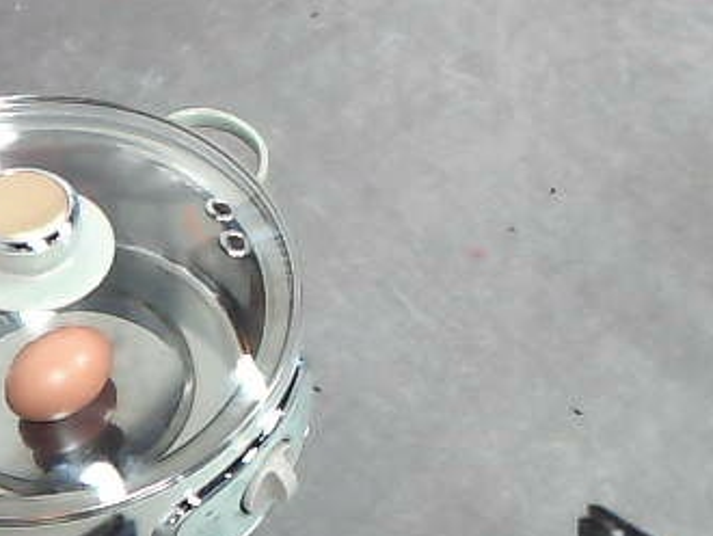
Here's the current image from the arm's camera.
**quick q: the pot at x=217, y=513 under 0.9 m from the cam? (Y/N)**
Y

**Would the brown egg at x=57, y=372 be more than 0.4 m from the camera in this shot? (Y/N)**
Y

**From where this photo was taken, how far away is the spot at x=169, y=106 in meters? Round it.**
0.72 m

**depth of the spot at x=238, y=424
I need it in meters. Round it.**
0.43 m

**Between the pot at x=217, y=513 and the brown egg at x=57, y=372, what's the distance in meters? Round it.**
0.12 m

**I'm trying to tell which is farther from the camera, the spot at x=189, y=119 or the spot at x=299, y=22.**
The spot at x=299, y=22

**How far is the spot at x=169, y=106 away from the spot at x=238, y=424 in meters? Round it.**
0.36 m

